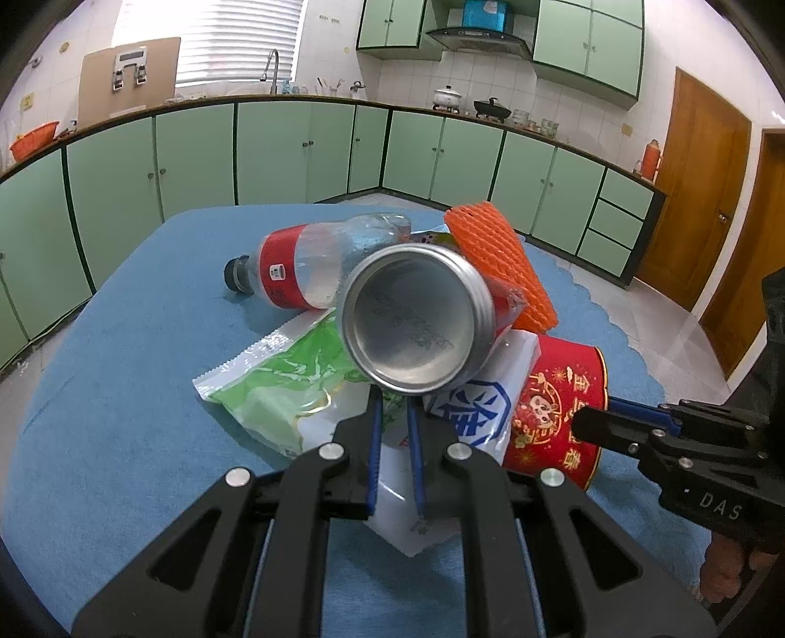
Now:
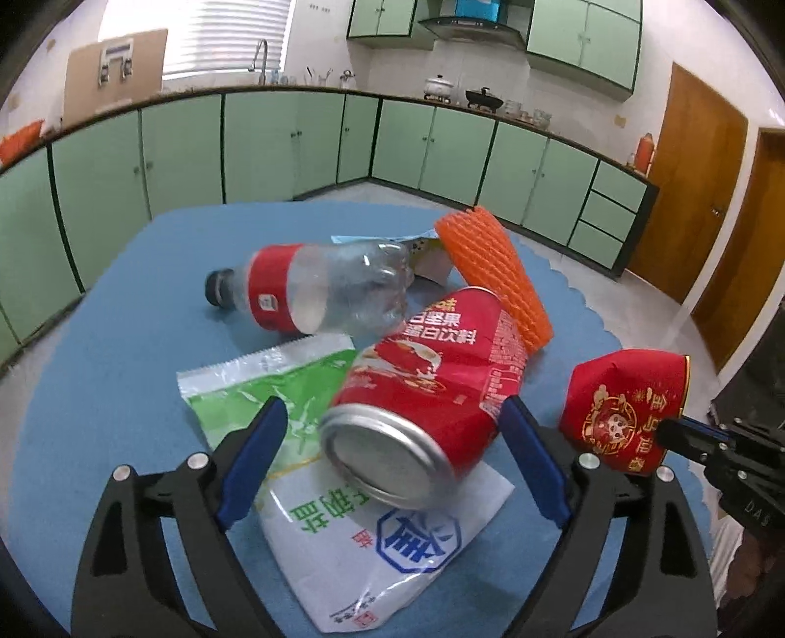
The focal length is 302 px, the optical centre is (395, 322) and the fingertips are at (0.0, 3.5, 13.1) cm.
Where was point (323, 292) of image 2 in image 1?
[333, 268]
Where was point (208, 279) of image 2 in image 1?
[226, 266]
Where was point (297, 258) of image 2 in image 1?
[305, 232]
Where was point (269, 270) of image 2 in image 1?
[279, 243]
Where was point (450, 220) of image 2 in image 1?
[459, 211]
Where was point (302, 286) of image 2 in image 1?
[311, 259]
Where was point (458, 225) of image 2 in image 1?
[467, 215]
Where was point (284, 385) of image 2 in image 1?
[294, 355]
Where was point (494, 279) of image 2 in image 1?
[501, 263]
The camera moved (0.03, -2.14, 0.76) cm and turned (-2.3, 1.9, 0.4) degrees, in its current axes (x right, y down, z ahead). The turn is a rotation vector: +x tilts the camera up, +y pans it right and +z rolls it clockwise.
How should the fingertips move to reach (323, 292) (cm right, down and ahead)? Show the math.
Match in image 1: (333, 268)
Lens distortion: small
Without the rotation = (333, 268) rotated by (2.3, -1.9, -0.4) degrees = (322, 255)
Shift in y = 255 - 292 = -37 px
Pixels from centre = 255 - 322 = -67 px
Depth = (focal length * move down - pixels from centre * move ahead) / shift = (302 * (-2.14) - (-67) * 0.76) / (-37) = (-646.28 - (-50.92)) / (-37) = -595.36 / (-37) = 16.1 cm
Right of the camera = (x - centre x) * depth / focal length = (323 - 395) * 16.1 / 302 = -3.8 cm
Down from the camera = (y - centre y) * depth / focal length = (292 - 322) * 16.1 / 302 = -1.6 cm
From the fingertips = (right, down, depth) - fingertips = (-3.8, -1.6, 16.1) - (0.0, 3.5, 13.1) = (-3.8, -5.1, 3.0) cm
Is that point where the fingertips would close? no
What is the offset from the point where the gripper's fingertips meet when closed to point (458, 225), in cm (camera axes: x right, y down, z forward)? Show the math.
Match in image 1: (467, 215)
Lens distortion: too large to triangulate
Depth by eye ~ 22.1 cm
Right of the camera ~ 4.9 cm
Down from the camera ~ -7.4 cm
From the fingertips = (right, down, depth) - fingertips = (4.9, -7.4, 22.1) - (0.0, 3.5, 13.1) = (4.9, -10.9, 9.0) cm
Is that point where the fingertips would close? no
